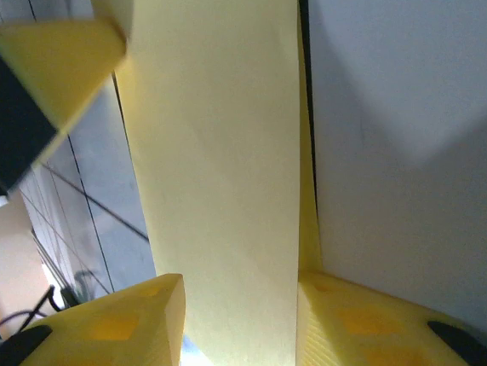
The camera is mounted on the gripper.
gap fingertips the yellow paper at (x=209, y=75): 6 centimetres
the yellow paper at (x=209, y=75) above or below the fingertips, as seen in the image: above
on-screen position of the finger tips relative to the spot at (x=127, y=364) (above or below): above
